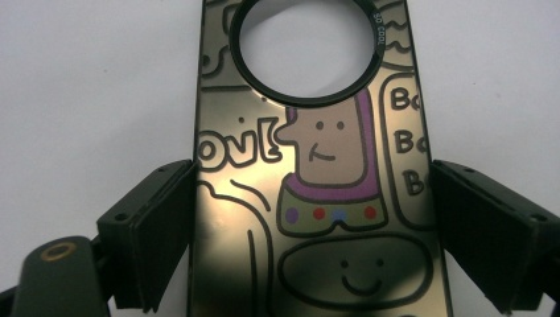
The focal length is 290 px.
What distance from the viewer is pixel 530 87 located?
110 millimetres

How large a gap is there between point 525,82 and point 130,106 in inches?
6.03

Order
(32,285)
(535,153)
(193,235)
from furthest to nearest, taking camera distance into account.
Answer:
(535,153)
(193,235)
(32,285)

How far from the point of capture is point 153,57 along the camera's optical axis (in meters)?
0.114

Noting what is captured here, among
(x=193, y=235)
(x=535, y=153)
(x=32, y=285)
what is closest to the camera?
(x=32, y=285)

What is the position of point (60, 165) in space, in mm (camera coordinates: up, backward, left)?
(-3, -104, 81)

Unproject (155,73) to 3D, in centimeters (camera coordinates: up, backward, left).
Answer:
(3.4, -11.3, 4.9)

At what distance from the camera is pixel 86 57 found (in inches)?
4.51

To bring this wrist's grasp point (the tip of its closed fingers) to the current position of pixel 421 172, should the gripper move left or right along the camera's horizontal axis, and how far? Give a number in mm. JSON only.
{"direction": "right", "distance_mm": 32}

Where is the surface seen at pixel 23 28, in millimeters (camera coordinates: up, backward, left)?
(54, -118, 106)

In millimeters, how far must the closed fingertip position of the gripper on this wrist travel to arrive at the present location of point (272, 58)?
49

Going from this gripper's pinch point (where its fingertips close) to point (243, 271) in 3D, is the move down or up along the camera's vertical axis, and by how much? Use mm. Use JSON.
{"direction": "down", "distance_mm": 23}

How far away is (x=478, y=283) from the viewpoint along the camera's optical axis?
0.068 metres

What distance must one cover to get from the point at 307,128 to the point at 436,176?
0.130 feet

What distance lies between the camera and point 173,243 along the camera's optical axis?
73 mm

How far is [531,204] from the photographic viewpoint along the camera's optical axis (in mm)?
61

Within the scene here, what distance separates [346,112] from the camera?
0.088 meters

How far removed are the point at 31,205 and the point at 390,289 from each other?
0.122 m

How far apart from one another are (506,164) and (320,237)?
7.8 centimetres

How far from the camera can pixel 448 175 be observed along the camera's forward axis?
7.7 centimetres

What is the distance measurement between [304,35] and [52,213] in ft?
0.377

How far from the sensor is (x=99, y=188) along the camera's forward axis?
0.102 m

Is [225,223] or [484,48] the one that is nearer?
[225,223]

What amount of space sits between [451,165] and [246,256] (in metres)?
0.063

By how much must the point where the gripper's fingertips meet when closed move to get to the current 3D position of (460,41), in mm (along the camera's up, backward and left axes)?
(55, -2, -63)

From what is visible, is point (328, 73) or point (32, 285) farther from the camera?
point (328, 73)

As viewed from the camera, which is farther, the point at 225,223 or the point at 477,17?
the point at 477,17
